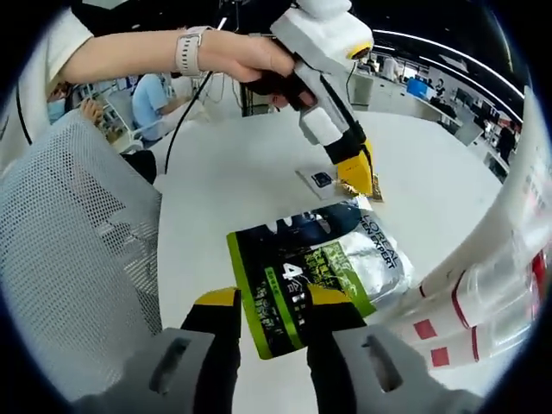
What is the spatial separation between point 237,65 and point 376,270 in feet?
0.736

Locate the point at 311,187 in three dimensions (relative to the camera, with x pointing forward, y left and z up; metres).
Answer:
(0.216, -0.046, 0.024)

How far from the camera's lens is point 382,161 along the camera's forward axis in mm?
267

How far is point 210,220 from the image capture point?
0.182 metres

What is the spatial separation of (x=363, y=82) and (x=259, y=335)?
3666 millimetres

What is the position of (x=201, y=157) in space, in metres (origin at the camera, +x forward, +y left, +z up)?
(0.268, 0.116, 0.080)

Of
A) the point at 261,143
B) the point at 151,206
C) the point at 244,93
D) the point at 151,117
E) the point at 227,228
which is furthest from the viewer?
the point at 244,93

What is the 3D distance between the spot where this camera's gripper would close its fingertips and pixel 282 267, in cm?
1.9

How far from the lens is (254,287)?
0.134m

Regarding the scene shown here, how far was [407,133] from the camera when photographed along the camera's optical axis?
1.286 feet

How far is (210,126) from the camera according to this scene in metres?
0.359

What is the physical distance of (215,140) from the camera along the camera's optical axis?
1.011 feet

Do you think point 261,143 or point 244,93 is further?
point 244,93

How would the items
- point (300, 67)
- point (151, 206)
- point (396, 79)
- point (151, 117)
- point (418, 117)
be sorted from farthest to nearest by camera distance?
point (396, 79) → point (418, 117) → point (151, 117) → point (151, 206) → point (300, 67)

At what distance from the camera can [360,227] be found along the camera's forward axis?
0.171 metres

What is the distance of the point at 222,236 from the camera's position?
0.169 m

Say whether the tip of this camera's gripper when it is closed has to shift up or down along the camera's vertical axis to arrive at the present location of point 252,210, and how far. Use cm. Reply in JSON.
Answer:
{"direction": "up", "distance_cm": 5.2}

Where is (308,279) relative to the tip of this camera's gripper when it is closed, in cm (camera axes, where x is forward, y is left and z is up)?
(1.0, -1.7, -0.3)

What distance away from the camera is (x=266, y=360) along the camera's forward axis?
0.095m

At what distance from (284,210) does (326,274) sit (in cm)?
8.0

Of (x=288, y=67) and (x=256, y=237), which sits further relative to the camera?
(x=256, y=237)

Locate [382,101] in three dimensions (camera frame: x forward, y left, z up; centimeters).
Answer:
(200.0, -160.3, 156.4)

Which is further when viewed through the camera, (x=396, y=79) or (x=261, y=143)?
(x=396, y=79)

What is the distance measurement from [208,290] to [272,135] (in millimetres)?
273

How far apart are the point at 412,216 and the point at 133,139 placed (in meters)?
1.464

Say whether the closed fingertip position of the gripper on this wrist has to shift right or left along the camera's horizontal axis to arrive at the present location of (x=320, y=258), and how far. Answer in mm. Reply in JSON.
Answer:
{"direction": "right", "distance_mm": 29}

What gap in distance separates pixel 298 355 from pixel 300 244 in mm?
96
